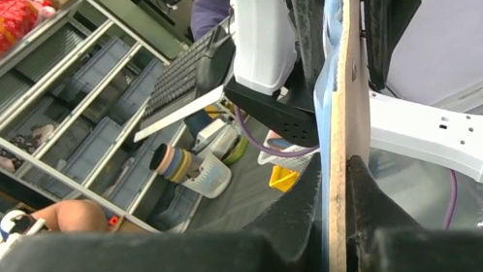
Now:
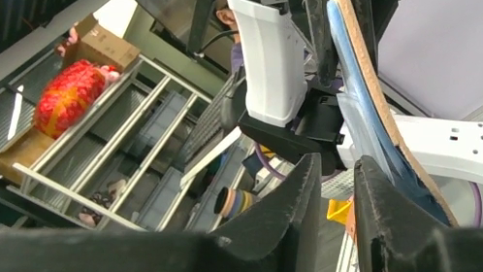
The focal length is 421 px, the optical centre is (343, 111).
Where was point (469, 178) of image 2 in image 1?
[450, 165]
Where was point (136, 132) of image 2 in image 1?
[69, 76]
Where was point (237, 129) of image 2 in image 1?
[217, 92]
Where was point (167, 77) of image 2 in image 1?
[110, 20]
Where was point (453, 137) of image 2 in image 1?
[442, 125]
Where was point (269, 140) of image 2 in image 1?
[254, 107]
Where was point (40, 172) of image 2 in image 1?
out of view
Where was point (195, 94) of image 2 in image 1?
[139, 43]
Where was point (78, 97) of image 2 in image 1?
[4, 29]
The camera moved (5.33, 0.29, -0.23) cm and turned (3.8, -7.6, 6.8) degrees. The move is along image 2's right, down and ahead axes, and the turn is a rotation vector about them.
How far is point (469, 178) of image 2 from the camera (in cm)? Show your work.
Same point in image 1: (450, 165)
Lens distortion: small
With the camera's turn undone = (450, 165) rotated by (-3.8, 7.6, -6.8) degrees = (521, 179)
Shift in x = 521 − 469 = 52 px
Pixels from centre = 521 − 343 = 178 px
Depth = (focal length × move right − pixels from centre × move ahead) / shift = (421 × 5.33 − 178 × (-0.23)) / 52 = (2243.93 − (-40.94)) / 52 = 2284.87 / 52 = 43.9 cm
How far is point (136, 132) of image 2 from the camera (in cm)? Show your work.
Same point in image 1: (69, 76)
Lens distortion: small
With the camera's turn undone = (69, 76) rotated by (-3.8, 7.6, -6.8) degrees = (142, 133)
Shift in x = 142 − 136 = 6 px, too small to triangulate
Depth by eye ≈ 386.6 cm
